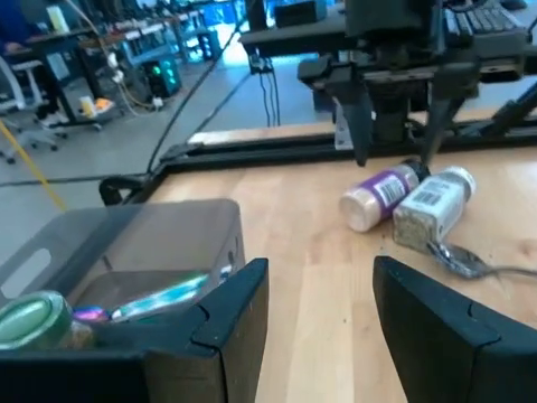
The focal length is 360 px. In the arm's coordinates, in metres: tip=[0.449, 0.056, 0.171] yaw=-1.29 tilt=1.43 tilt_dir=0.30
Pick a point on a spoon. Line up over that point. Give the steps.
Spoon: at (454, 256)
Where the gripper would land: below the picture
Gap right in the picture: about 0.121 m
Gap up in the picture: about 0.178 m
Picture right, in the arm's axes = (cos(yaw), sin(yaw)) = (cos(-1.29), sin(-1.29)) = (0.277, -0.961)
Picture up, in the arm's axes = (-sin(yaw), cos(yaw)) = (0.961, 0.277)
Move = gap right * picture right + gap up * picture up = 0.121 * (0.277, -0.961) + 0.178 * (0.961, 0.277) = (0.205, -0.067) m
New position = tip + move = (0.449, 0.056) + (0.205, -0.067) = (0.654, -0.011) m
Distance to move = sqrt(0.205^2 + (-0.067)^2) = 0.216 m
Lined up to begin with (within 0.02 m)? 0.216 >= 0.02, so no
